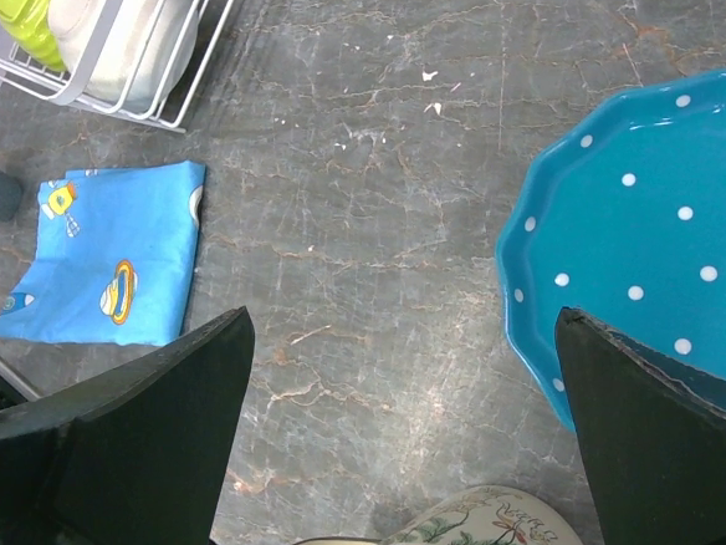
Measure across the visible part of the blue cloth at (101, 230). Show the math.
Real span ≈ 14.5 cm
Opposite edges: (89, 342), (109, 170)
Span in pixels = √((109 − 89)² + (342 − 170)²) = 173 px
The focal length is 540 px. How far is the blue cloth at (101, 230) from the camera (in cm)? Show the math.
Depth = focal length × real span ÷ span in pixels = 540 × 14.5 ÷ 173 = 45.3 cm
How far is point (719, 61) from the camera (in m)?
0.286
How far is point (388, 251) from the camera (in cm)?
34.9
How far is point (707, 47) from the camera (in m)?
0.290
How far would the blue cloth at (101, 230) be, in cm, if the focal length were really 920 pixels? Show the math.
Depth = focal length × real span ÷ span in pixels = 920 × 14.5 ÷ 173 = 77.1 cm
